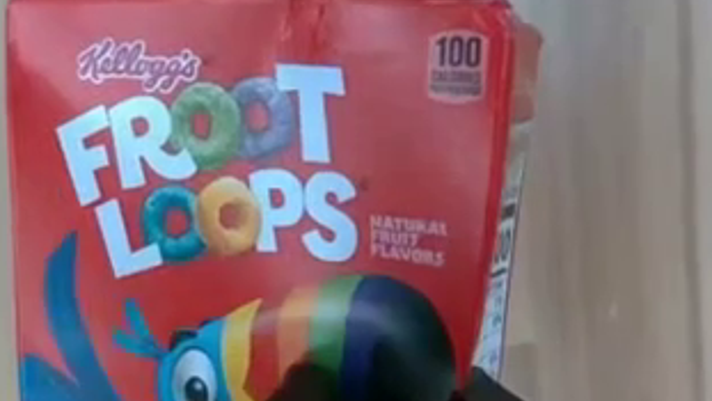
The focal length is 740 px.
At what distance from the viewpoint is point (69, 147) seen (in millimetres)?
94

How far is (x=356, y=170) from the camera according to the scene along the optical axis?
87 mm

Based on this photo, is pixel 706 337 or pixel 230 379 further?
pixel 706 337

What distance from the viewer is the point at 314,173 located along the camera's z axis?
0.087m

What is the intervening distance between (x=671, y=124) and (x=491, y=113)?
80 millimetres

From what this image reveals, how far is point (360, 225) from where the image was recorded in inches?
3.44

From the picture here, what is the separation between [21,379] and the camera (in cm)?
10.0

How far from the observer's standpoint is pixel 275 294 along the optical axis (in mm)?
90

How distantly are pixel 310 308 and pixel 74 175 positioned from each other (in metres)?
0.035

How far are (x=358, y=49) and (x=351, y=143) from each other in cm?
1.0

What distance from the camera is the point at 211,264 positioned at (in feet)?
0.300

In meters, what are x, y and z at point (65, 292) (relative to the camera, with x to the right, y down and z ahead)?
(-0.039, 0.012, 0.096)

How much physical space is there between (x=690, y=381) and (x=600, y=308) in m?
0.026

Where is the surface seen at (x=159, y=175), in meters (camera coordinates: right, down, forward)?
(-0.025, -0.003, 0.091)

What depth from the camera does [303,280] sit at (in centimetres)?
8.9

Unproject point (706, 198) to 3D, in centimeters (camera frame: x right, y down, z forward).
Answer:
(6.9, 0.0, 15.1)

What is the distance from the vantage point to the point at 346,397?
0.290 ft

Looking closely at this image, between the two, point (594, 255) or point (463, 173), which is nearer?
point (463, 173)

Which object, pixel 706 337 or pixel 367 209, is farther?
pixel 706 337

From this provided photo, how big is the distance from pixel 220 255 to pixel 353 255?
0.017 m
